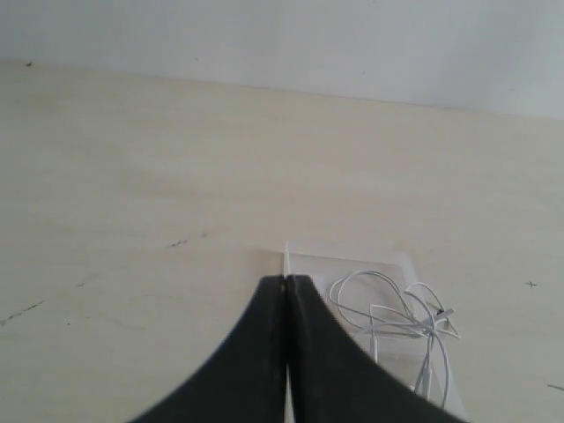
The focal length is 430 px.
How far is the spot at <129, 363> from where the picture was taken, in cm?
28.1 cm
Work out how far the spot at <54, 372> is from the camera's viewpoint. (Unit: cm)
27.0 cm
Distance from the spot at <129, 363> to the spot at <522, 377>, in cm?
27.6 cm
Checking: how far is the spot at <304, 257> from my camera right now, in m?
0.381 m
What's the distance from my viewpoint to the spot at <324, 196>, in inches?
18.1 in
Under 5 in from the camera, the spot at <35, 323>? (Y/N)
N
